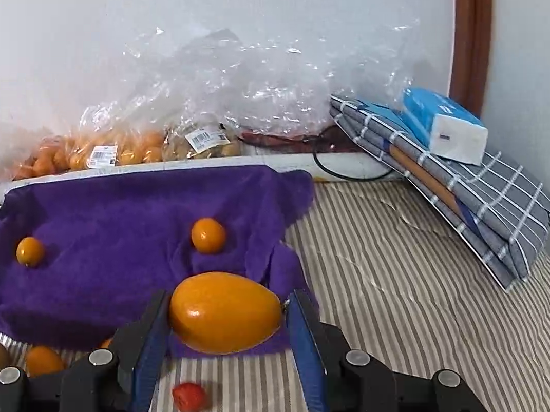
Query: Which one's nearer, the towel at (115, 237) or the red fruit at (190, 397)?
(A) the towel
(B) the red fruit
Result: B
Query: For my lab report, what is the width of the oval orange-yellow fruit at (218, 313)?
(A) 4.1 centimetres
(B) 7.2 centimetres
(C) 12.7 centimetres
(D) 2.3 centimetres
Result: A
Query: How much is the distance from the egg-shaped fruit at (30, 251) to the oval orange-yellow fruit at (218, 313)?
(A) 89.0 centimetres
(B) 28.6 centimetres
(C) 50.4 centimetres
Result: B
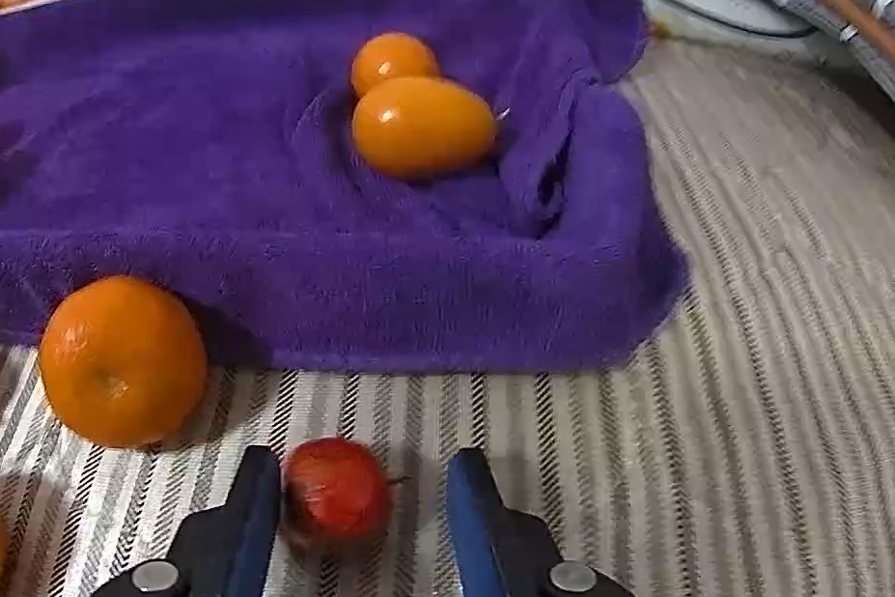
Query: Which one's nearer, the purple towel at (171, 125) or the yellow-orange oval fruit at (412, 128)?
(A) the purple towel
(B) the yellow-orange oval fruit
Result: B
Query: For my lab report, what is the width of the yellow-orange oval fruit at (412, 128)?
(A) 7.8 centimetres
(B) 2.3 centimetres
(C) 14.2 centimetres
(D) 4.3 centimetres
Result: D
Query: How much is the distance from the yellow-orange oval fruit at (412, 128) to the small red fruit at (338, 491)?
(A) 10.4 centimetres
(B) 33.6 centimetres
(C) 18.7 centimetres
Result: A
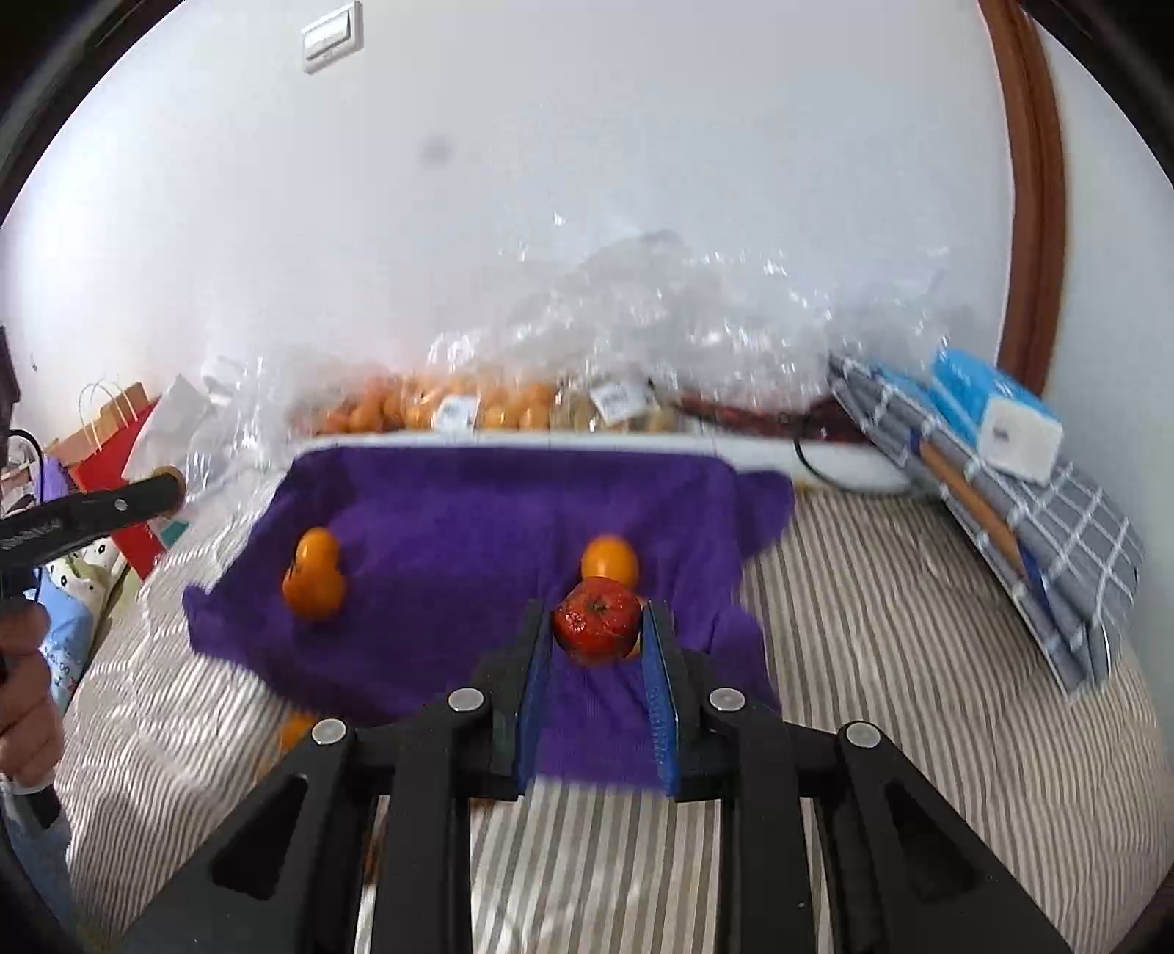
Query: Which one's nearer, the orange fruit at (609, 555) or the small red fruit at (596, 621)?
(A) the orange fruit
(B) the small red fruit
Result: B
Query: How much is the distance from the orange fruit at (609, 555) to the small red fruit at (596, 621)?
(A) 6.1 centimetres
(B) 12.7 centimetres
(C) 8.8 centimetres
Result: B
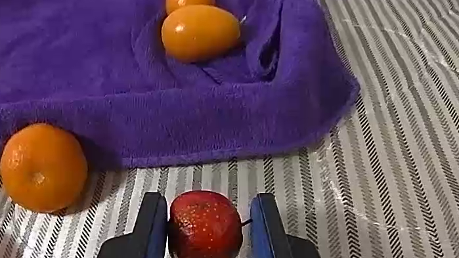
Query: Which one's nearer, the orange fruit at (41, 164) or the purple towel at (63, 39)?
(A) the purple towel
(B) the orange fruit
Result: B
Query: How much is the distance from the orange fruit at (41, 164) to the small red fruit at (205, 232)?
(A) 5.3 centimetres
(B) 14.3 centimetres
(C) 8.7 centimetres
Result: C
